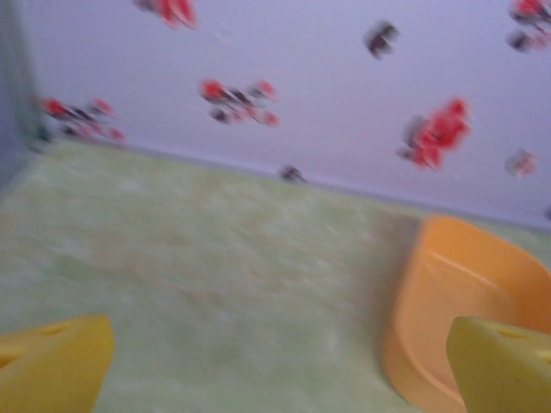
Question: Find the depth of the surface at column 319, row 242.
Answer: 445 millimeters

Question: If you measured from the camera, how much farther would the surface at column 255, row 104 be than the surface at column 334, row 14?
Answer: 77 millimeters

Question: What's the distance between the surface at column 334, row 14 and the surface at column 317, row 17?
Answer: 21 millimeters

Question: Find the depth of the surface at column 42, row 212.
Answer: 385 millimeters

